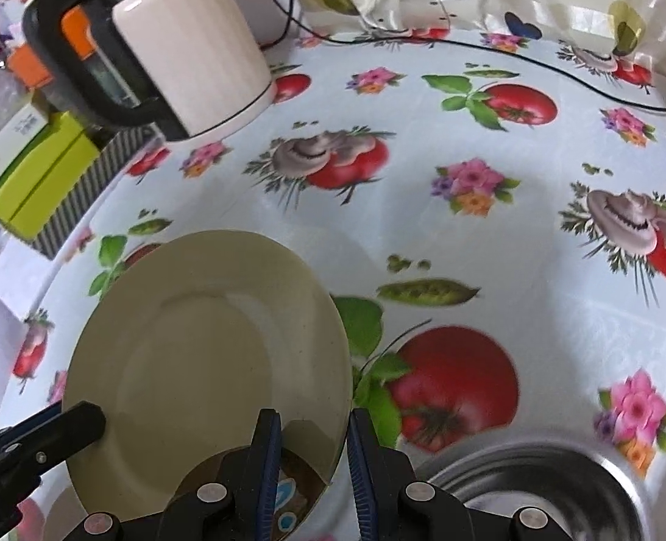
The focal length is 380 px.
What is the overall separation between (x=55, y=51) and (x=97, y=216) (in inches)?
7.87

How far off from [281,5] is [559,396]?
19.78 inches

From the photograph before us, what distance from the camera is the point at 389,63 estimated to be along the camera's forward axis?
13.89 inches

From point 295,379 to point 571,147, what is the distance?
10.26 inches

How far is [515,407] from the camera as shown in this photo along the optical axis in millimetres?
157

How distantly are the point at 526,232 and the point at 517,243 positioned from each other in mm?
11

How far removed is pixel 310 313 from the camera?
5.30 inches

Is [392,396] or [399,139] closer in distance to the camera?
[392,396]

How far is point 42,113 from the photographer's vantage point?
1.006 ft

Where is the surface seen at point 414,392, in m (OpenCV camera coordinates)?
(0.041, 0.059, 0.175)

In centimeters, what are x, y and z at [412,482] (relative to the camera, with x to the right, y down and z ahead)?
(2.0, 5.0, 7.8)

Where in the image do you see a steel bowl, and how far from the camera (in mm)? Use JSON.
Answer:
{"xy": [592, 516], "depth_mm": 100}

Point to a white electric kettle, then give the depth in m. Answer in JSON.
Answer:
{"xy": [182, 49], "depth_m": 0.273}

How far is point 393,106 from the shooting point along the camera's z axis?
305 millimetres

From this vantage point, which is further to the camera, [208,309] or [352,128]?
[352,128]

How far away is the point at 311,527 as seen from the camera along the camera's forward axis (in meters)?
0.15

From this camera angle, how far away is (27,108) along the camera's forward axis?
287 millimetres

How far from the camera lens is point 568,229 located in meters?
0.20

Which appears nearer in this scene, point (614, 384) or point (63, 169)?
point (614, 384)
